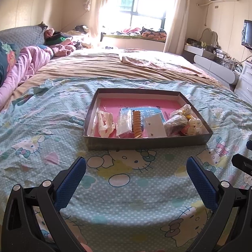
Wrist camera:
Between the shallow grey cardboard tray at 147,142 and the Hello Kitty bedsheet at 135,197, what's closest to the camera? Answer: The closer one is the Hello Kitty bedsheet.
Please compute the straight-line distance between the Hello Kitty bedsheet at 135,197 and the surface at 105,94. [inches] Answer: My estimate is 13.0 in.
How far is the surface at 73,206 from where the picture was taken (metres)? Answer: Depth: 0.151 m.
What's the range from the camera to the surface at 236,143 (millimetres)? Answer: 267 mm, roughly.
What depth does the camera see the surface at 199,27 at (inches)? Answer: It's 72.6 in away.
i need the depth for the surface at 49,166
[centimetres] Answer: Roughly 19.8 cm from the viewpoint.
